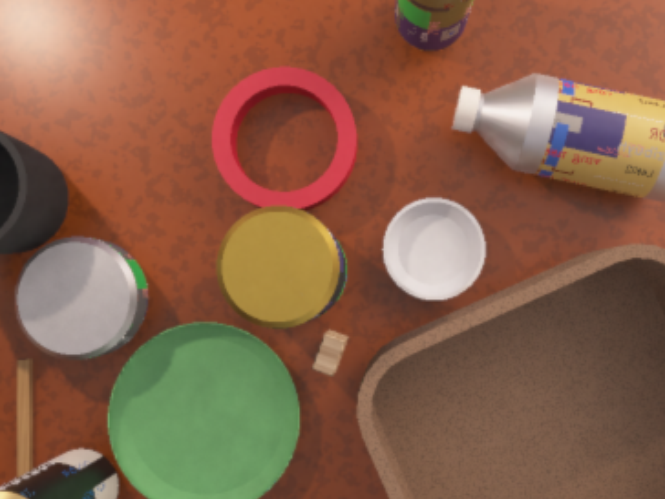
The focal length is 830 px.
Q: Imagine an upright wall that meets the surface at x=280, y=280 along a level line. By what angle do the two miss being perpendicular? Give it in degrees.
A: 0
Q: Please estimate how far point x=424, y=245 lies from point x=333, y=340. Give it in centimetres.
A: 10.2
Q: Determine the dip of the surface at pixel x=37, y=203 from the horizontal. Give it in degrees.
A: 89
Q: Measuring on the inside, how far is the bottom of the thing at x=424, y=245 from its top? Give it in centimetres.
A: 1.3
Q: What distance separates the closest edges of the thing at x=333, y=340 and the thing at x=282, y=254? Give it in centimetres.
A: 1.2
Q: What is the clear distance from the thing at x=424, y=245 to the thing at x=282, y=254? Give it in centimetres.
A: 2.7
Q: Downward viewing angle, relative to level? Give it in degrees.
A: 85
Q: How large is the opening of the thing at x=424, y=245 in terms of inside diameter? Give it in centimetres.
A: 6.7
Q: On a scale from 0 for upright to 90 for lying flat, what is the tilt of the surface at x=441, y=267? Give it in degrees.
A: 90
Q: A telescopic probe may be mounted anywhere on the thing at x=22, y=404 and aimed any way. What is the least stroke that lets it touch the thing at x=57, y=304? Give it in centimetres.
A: 1.8
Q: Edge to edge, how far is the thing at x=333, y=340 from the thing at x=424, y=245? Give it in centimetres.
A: 5.2
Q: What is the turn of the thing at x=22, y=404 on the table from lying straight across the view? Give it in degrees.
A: 89
